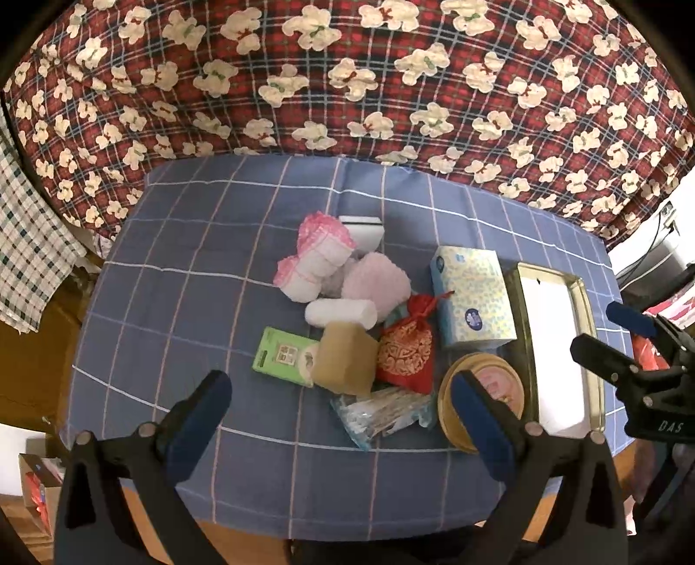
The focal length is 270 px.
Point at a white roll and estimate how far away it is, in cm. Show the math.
Location: (341, 314)
Endpoints: (305, 312), (377, 315)
Size in the image = sqrt((377 - 305)**2 + (315 - 312)**2) = 72 px
Actual size ~ 8.1 cm
Depth = focal length * actual size / size in the image = 270 * 8.1 / 72 = 30.4 cm
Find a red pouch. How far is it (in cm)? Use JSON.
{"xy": [406, 354], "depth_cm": 26.5}
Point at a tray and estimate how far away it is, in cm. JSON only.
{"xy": [562, 347], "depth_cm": 33.3}
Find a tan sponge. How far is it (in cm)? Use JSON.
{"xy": [345, 359], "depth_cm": 24.8}
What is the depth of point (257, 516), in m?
0.211
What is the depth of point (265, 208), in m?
0.387
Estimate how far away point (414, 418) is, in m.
0.260
